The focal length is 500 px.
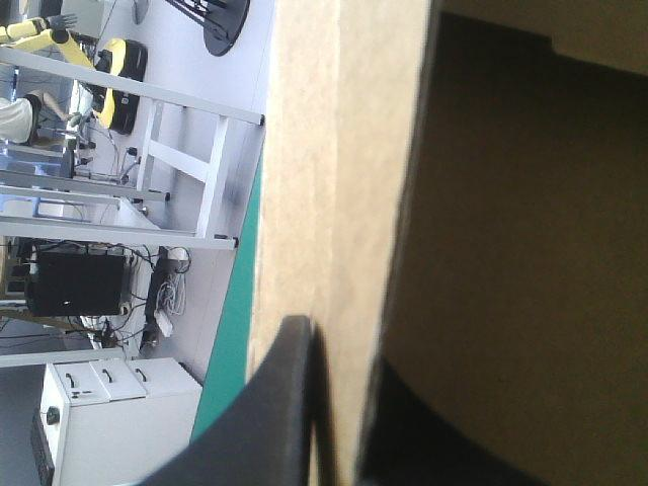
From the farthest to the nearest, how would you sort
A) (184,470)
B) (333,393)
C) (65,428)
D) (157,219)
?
(157,219) > (65,428) > (333,393) > (184,470)

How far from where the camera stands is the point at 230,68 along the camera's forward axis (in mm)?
2164

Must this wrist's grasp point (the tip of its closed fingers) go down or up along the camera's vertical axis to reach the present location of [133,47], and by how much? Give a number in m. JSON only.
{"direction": "up", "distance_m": 1.046}

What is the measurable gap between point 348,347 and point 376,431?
0.01 meters

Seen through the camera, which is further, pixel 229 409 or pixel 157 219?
pixel 157 219

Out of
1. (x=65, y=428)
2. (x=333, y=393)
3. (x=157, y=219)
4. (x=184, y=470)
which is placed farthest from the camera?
(x=157, y=219)

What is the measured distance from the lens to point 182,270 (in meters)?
2.25

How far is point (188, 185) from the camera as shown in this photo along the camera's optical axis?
232.5 cm

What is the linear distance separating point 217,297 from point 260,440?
200.5 cm

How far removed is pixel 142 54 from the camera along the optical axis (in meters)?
3.00

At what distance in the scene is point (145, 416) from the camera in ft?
6.02

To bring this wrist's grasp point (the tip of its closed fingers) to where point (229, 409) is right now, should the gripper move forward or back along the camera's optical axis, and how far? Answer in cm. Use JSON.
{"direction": "back", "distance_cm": 4.1}

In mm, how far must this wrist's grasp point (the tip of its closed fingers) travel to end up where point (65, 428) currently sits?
1888

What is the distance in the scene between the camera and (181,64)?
8.309 ft

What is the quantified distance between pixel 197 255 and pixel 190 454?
2157mm

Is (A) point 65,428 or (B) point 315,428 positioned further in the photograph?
(A) point 65,428

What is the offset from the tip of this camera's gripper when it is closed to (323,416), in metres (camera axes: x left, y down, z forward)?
(0.001, 0.003, -0.032)

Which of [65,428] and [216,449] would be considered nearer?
[216,449]

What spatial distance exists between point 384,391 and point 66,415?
6.261 feet

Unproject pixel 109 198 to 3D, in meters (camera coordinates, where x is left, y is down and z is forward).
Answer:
(1.035, -0.095, 2.483)

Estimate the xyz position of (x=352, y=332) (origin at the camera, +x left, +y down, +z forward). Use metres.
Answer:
(-0.005, 0.018, 0.079)

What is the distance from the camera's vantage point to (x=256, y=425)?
0.07 m

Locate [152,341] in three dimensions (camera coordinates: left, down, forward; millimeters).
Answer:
(804, 595, 2420)

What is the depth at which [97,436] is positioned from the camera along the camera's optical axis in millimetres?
1740

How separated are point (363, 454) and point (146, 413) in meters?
2.00

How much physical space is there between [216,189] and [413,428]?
1.79 meters

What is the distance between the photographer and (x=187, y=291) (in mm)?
2197
